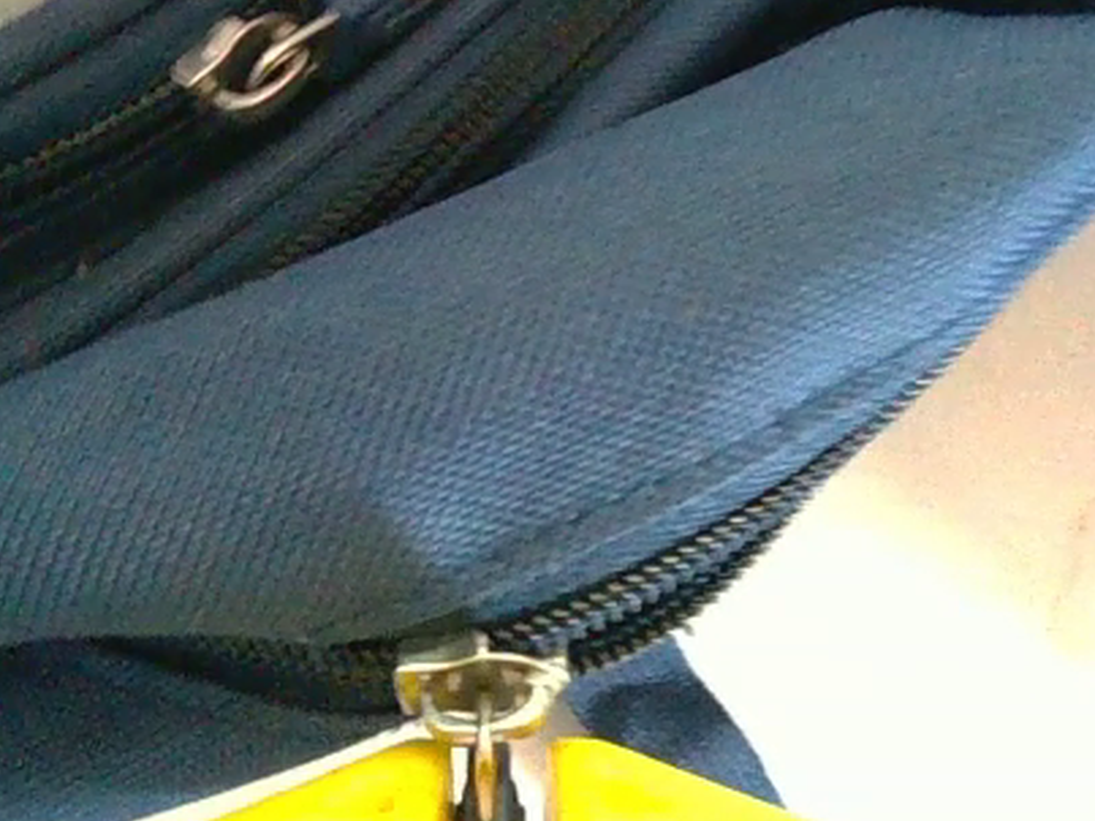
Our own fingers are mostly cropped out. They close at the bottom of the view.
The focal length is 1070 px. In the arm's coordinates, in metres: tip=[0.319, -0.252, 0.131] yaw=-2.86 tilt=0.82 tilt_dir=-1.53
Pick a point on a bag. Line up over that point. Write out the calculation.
Bag: pixel (243, 221)
Spot straight below the gripper: (500, 795)
Error right in the picture ≈ -0.025 m
Error up in the picture ≈ 0.071 m
Picture right, in the arm's axes = (cos(yaw), sin(yaw)) = (cos(-2.86), sin(-2.86)) = (-0.961, -0.278)
Picture up, in the arm's axes = (-sin(yaw), cos(yaw)) = (0.278, -0.961)
Move = error right × picture right + error up × picture up = -0.025 × (-0.961, -0.278) + 0.071 × (0.278, -0.961) = (0.044, -0.061) m
Target = tip + move = (0.319, -0.252) + (0.044, -0.061) = (0.363, -0.313) m
Distance to move = √(0.044² + (-0.061)²) = 0.075 m
Lined up before the move (within 0.02 m)? 0.075 ≥ 0.02, so no
